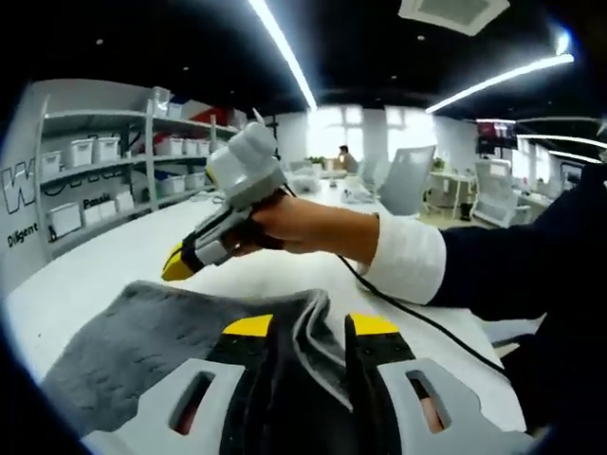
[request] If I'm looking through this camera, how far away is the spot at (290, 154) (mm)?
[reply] 5362 millimeters.
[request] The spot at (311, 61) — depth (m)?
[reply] 2.688 meters.
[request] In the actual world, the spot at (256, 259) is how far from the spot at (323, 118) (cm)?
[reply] 563.7 centimeters.
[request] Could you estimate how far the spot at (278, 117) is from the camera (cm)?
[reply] 523.5 centimeters.
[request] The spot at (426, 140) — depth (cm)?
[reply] 460.2 centimeters.
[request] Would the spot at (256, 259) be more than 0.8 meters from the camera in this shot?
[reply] No.
